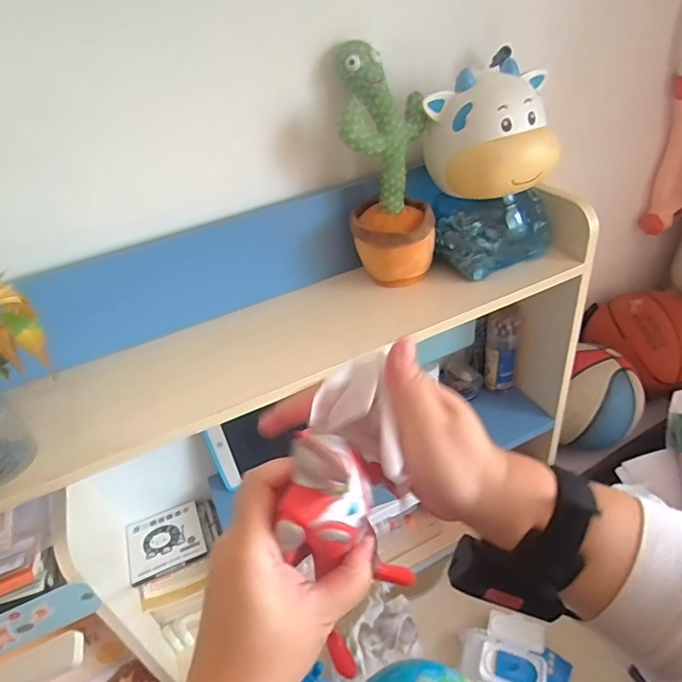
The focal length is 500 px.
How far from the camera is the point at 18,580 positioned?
0.580 metres

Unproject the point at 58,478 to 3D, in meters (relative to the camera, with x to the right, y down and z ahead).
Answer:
(-0.348, 0.170, 0.621)

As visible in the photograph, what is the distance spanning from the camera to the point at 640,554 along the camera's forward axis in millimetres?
278

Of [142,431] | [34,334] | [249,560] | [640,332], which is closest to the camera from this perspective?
[249,560]

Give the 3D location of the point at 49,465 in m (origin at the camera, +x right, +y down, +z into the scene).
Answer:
(-0.353, 0.150, 0.609)

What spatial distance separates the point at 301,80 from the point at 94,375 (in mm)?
469

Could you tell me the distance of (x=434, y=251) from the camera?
0.730m

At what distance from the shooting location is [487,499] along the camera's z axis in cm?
28.3

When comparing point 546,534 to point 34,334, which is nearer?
point 546,534

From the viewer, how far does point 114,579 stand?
2.483ft

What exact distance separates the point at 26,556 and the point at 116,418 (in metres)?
0.186

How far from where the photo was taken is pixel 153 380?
72.5cm

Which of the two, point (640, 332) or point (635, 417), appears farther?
point (640, 332)

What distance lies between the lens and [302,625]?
0.862 feet

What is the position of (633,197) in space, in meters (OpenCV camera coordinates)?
(0.646, -0.317, 1.112)

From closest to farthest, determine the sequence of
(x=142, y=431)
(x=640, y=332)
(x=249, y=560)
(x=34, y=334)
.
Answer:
1. (x=249, y=560)
2. (x=34, y=334)
3. (x=142, y=431)
4. (x=640, y=332)

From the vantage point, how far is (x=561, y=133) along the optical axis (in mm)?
1171

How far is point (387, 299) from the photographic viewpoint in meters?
0.791

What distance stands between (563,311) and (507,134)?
1.078 ft

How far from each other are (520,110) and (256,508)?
0.577 meters

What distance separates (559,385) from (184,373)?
2.096 ft

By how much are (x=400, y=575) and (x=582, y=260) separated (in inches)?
21.58

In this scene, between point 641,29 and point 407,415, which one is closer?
point 407,415
